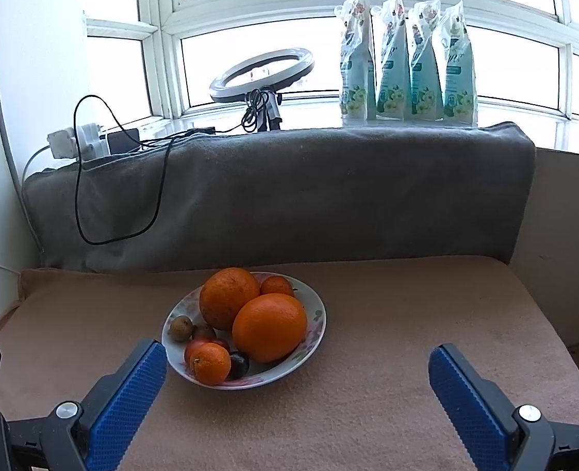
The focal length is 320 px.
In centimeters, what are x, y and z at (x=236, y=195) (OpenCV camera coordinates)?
(-6.4, -4.9, 38.3)

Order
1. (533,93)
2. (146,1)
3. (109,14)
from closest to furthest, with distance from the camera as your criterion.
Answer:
(109,14) → (146,1) → (533,93)

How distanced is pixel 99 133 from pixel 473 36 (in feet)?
4.011

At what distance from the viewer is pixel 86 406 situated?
6.4 cm

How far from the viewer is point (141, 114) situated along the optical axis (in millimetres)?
999

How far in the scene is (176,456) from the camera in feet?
0.695

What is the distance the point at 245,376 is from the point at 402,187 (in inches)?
11.05

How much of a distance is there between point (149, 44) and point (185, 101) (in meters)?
0.279

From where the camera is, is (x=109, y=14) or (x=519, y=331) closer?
(x=519, y=331)

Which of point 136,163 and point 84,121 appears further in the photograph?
point 84,121

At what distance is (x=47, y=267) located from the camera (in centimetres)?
47.0

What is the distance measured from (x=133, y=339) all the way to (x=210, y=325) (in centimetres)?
11.6

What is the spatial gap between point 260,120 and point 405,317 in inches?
12.37

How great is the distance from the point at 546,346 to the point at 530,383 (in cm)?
6.2

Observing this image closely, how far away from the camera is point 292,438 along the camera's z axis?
0.226 m

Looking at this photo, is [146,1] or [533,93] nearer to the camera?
[146,1]

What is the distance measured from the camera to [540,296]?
430 millimetres

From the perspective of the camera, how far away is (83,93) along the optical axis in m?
0.597

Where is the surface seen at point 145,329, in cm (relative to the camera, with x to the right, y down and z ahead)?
(-18.6, 11.9, 36.7)

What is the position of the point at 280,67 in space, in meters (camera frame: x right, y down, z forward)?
(-0.023, -0.415, 0.709)

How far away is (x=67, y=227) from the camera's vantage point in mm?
455

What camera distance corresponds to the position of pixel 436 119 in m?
0.493

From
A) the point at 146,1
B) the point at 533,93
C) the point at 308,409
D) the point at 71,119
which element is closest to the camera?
the point at 308,409
